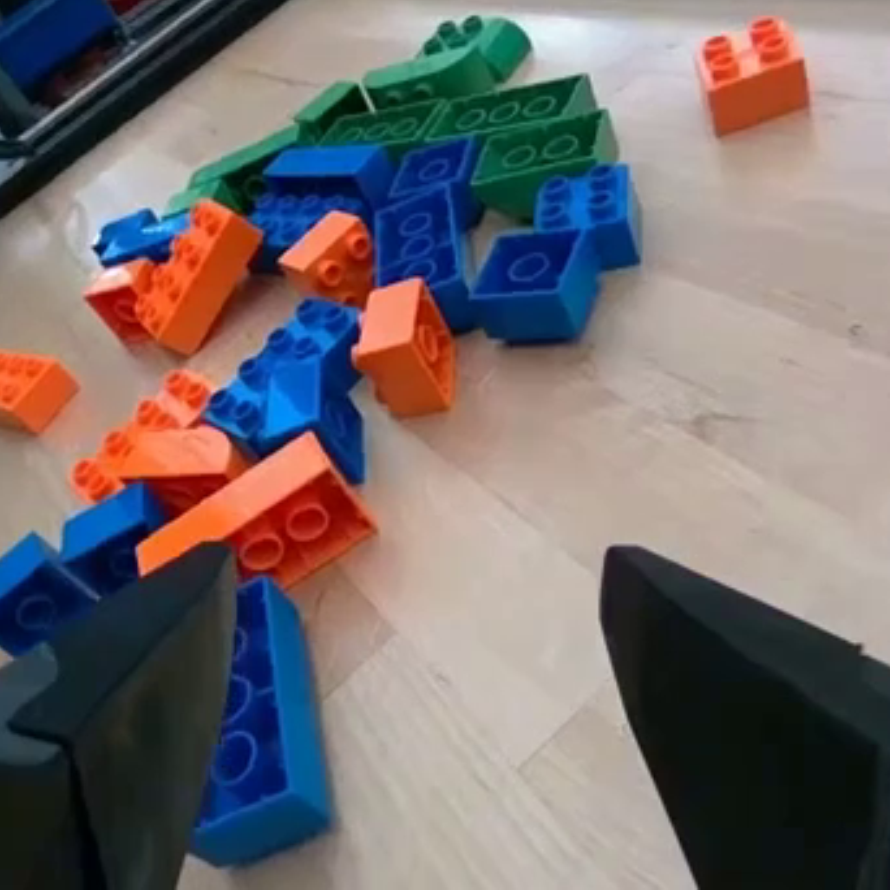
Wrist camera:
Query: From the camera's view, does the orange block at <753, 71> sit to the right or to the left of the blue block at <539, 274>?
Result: right
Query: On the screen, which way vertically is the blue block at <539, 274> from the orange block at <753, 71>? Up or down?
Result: down
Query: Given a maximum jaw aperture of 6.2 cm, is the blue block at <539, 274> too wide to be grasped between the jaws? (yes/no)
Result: No
